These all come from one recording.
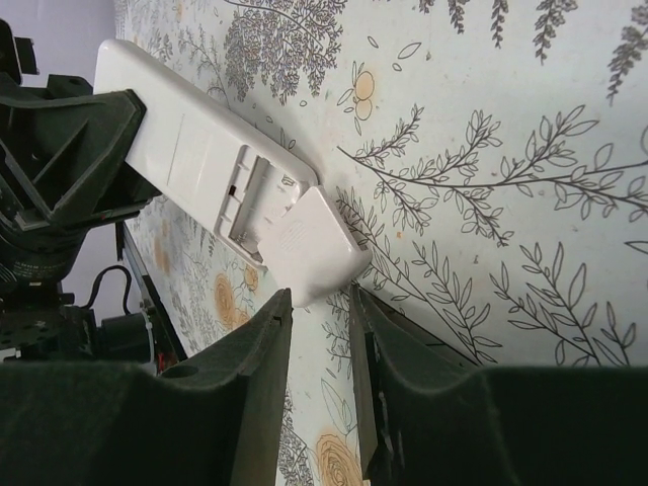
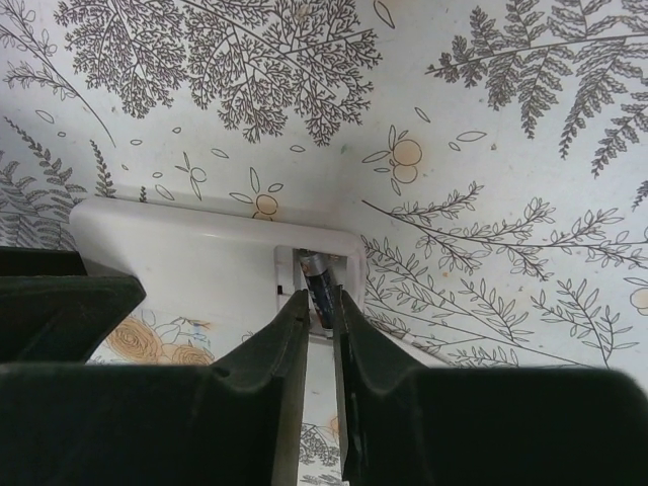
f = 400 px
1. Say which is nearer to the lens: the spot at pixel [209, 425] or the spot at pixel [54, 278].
the spot at pixel [209, 425]
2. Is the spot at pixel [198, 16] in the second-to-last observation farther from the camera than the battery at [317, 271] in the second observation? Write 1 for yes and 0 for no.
1
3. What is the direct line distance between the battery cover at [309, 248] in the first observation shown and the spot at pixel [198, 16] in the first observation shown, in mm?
210 millimeters
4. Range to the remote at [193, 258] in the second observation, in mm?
168 millimeters
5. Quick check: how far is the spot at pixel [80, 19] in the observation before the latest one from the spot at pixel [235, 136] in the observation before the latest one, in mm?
575 millimeters
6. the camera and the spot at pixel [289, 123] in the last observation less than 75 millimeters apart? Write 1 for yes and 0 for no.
0
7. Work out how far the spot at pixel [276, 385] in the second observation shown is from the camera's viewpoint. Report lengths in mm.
64 millimeters
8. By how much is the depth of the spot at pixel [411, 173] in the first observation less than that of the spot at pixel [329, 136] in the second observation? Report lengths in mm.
22 millimeters
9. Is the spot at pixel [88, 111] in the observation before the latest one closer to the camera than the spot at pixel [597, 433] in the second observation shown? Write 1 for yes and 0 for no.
0
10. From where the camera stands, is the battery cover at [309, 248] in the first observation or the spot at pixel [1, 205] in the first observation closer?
the battery cover at [309, 248] in the first observation
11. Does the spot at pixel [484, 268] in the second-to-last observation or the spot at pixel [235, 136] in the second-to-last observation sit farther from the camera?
the spot at pixel [235, 136] in the second-to-last observation
